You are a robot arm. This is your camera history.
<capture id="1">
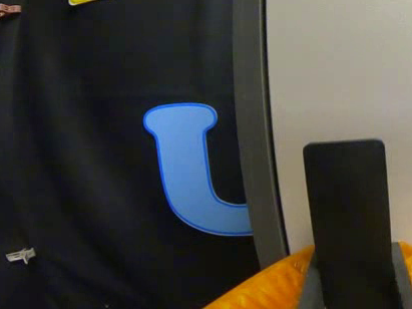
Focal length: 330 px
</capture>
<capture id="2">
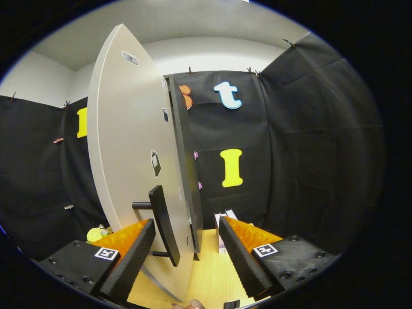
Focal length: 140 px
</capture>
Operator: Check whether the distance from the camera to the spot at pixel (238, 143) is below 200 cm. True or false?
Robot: true
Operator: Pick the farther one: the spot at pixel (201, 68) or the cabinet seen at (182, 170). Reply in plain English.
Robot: The spot at pixel (201, 68) is farther.
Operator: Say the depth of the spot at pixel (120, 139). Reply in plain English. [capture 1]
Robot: That's 66.2 cm.
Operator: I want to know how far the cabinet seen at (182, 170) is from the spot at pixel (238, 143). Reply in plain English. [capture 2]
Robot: About 64.1 cm.
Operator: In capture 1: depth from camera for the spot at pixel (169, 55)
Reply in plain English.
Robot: 61.3 cm.
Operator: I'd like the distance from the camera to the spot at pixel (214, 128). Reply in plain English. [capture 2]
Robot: Somewhere near 95.3 cm.
